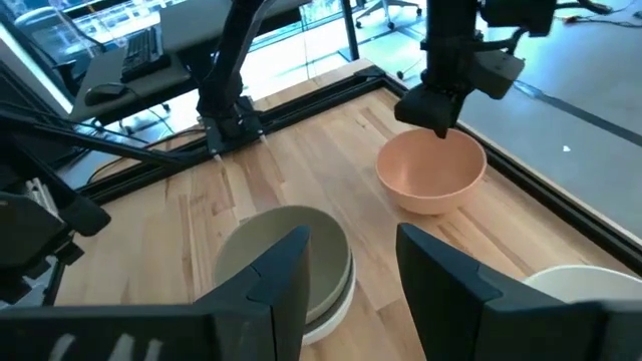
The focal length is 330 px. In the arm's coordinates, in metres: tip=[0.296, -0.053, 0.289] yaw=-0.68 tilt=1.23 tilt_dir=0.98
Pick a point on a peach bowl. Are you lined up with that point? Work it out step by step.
Peach bowl: at (431, 172)
Going straight down, the gripper lands: below the picture
Offset right in the picture ≈ 0.097 m
Offset up in the picture ≈ 0.335 m
Picture right, in the arm's axes = (cos(yaw), sin(yaw)) = (cos(-0.68), sin(-0.68)) = (0.778, -0.629)
Picture up, in the arm's axes = (-sin(yaw), cos(yaw)) = (0.629, 0.778)
Move = offset right × picture right + offset up × picture up = 0.097 × (0.778, -0.629) + 0.335 × (0.629, 0.778) = (0.286, 0.200) m
Target = tip + move = (0.296, -0.053) + (0.286, 0.200) = (0.582, 0.147) m
Distance to move = √(0.286² + 0.200²) = 0.349 m
Lined up (within 0.02 m)? 0.349 ≥ 0.02, so no
